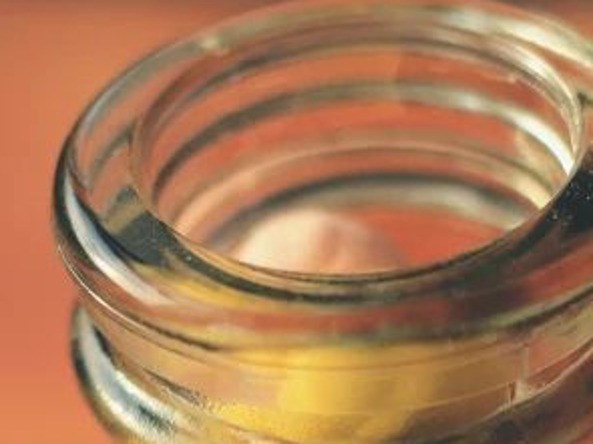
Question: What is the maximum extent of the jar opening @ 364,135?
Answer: Based on the photo, the length of the jar opening @ 364,135 is estimated at 1.2 in.

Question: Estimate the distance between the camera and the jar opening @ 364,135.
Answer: The camera depth at the jar opening @ 364,135 is 6.9 in.

